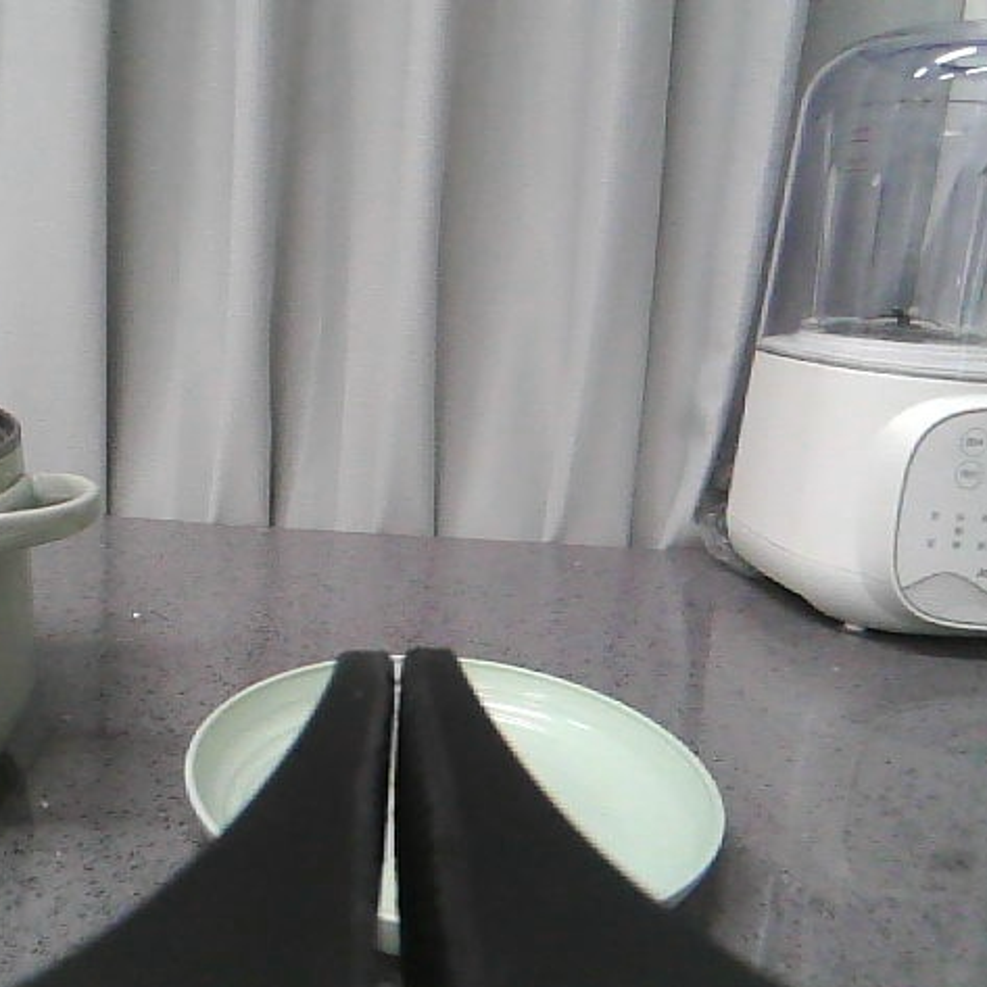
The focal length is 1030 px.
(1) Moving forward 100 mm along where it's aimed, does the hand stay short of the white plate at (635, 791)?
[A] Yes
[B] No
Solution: A
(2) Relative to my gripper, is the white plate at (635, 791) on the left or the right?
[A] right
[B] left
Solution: A
